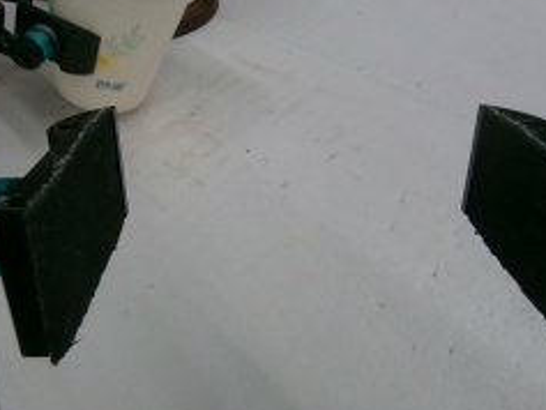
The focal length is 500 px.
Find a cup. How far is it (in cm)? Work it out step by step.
Pixel: (120, 1)
Edge pixels: (61, 15), (187, 3)
Size in pixels = sqrt((187 - 61)^2 + (15 - 3)^2) = 127 px
Real size: about 5.9 cm
Depth = focal length * real size / size in pixels = 500 * 5.9 / 127 = 23.2 cm
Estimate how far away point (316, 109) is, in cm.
29.0
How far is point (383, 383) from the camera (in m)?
0.175
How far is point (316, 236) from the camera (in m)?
0.223
